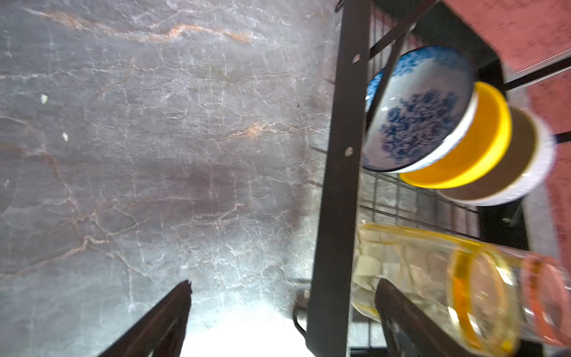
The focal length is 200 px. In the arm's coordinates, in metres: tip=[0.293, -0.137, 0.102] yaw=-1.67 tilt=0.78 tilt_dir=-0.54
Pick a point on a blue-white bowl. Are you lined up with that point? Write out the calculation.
Blue-white bowl: at (423, 118)
Going straight down, the gripper lands at: (239, 262)
Offset right in the image ≈ 0.176 m
Offset up in the image ≈ 0.134 m
Image right, in the arm's axes = (cos(yaw), sin(yaw)) = (cos(-1.67), sin(-1.67)) = (-0.099, -0.995)
Image up, in the arm's axes = (-sin(yaw), cos(yaw)) = (0.995, -0.099)
Move = offset right × image right + offset up × image up = 0.176 × (-0.099, -0.995) + 0.134 × (0.995, -0.099) = (0.116, -0.188) m
Goal = tip + move = (0.293, -0.137) + (0.116, -0.188) = (0.409, -0.325) m
Length of the move = √(0.116² + (-0.188)²) = 0.221 m
Lined up (within 0.02 m)? 0.221 ≥ 0.02, so no
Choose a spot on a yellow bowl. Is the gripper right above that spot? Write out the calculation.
Yellow bowl: at (476, 154)
Going straight down, the gripper lands at: (239, 262)
Offset right in the image ≈ 0.186 m
Offset up in the image ≈ 0.087 m
Image right, in the arm's axes = (cos(yaw), sin(yaw)) = (cos(-1.67), sin(-1.67)) = (-0.099, -0.995)
Image up, in the arm's axes = (-sin(yaw), cos(yaw)) = (0.995, -0.099)
Move = offset right × image right + offset up × image up = 0.186 × (-0.099, -0.995) + 0.087 × (0.995, -0.099) = (0.068, -0.194) m
Goal = tip + move = (0.293, -0.137) + (0.068, -0.194) = (0.361, -0.331) m
Length of the move = √(0.068² + (-0.194)²) = 0.206 m
Lined up (within 0.02 m)? 0.206 ≥ 0.02, so no
